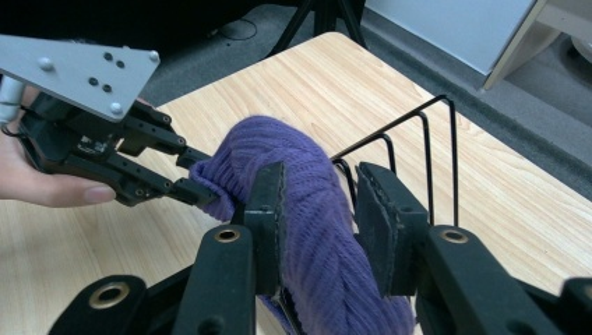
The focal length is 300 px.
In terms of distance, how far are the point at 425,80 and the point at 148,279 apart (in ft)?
4.67

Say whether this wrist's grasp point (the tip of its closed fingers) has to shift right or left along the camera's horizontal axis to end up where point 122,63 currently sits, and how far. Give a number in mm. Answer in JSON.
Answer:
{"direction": "left", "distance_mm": 111}

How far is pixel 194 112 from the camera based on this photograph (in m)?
0.44

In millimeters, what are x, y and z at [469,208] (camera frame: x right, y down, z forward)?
(200, 48, 346)

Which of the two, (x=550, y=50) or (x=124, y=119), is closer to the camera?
(x=124, y=119)

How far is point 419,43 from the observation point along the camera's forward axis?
4.768 ft

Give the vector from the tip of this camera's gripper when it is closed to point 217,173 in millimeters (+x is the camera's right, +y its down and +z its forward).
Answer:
(-73, -1, 138)

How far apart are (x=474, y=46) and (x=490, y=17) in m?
0.13

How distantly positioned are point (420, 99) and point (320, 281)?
0.38 m

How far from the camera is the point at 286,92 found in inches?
18.02

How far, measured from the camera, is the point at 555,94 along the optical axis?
130.6 cm

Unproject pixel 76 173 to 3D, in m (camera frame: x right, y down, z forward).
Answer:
(-0.142, 0.004, 0.195)

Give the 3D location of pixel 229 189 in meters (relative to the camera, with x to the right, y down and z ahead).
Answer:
(-0.054, 0.018, 0.248)

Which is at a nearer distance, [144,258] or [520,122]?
[144,258]

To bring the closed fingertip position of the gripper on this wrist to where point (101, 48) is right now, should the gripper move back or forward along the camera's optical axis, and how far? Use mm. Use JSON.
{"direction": "forward", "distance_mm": 59}

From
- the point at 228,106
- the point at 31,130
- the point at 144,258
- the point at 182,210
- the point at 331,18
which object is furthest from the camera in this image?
the point at 331,18

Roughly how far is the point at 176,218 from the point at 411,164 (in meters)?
0.29

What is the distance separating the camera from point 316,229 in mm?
146

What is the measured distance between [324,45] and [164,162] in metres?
0.33

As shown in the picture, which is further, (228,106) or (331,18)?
(331,18)

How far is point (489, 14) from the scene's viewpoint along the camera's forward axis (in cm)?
115.3

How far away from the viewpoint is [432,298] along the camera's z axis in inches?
2.63

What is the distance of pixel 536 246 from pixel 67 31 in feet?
4.71

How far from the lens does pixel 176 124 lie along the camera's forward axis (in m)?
0.42

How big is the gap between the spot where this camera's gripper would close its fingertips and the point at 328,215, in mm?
40

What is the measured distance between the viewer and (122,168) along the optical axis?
211 mm

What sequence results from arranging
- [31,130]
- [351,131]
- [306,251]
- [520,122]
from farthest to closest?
[520,122] → [351,131] → [31,130] → [306,251]
